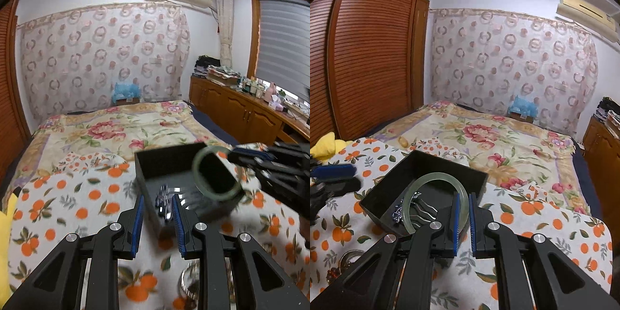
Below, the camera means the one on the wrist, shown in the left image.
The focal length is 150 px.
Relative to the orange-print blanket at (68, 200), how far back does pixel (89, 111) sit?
About 161.5 cm
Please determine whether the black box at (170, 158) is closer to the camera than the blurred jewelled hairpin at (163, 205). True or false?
False
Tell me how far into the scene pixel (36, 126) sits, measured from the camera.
About 159.9 cm
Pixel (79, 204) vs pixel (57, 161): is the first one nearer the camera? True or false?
True
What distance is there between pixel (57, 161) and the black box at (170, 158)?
About 70.3 cm
